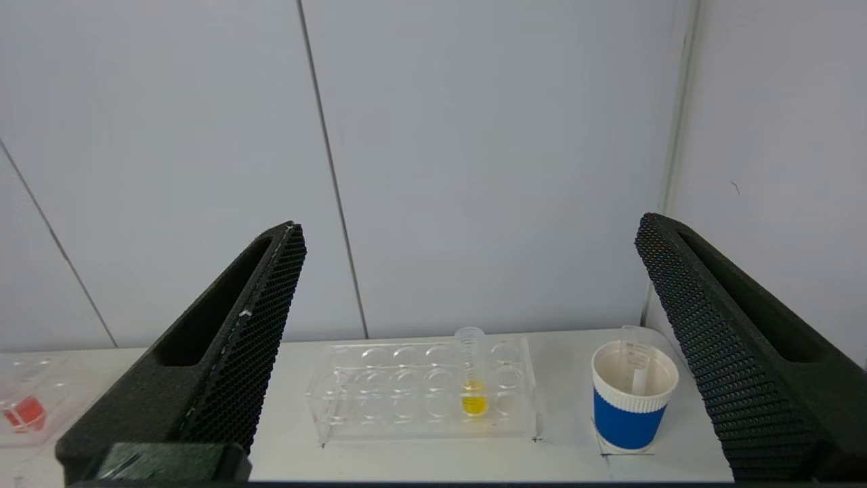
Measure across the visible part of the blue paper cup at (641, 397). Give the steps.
True size ≈ 6.6 cm
Edge pixels: (594, 397), (669, 397)
Size in pixels = 669 − 594 = 75 px
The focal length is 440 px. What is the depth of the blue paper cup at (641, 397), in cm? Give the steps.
Depth = focal length × true size / size in pixels = 440 × 6.6 / 75 = 38.7 cm
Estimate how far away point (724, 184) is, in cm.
42.5
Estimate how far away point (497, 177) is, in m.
0.532
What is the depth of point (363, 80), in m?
0.481
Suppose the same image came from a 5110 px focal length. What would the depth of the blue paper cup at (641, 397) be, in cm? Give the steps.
Depth = focal length × true size / size in pixels = 5110 × 6.6 / 75 = 449.7 cm
